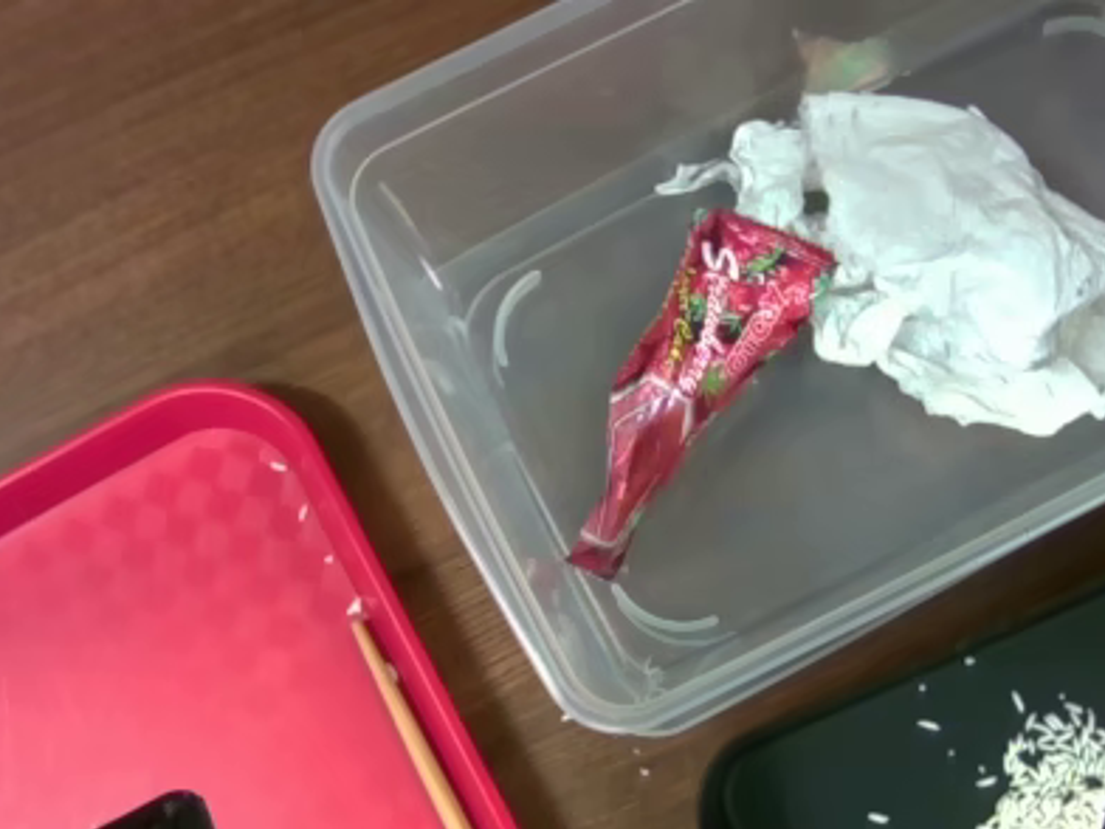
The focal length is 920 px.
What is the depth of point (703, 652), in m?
0.315
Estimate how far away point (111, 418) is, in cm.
32.5
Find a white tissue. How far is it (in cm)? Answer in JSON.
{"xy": [985, 305], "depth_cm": 27.4}
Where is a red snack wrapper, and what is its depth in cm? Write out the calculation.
Position in the image: (754, 272)
Endpoints: (594, 574), (774, 229)
Size in pixels = sqrt((774 - 594)^2 + (574 - 229)^2) = 389 px
True size ≈ 13.4 cm
Distance = focal length * true size / size in pixels = 920 * 13.4 / 389 = 31.7 cm
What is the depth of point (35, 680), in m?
0.324
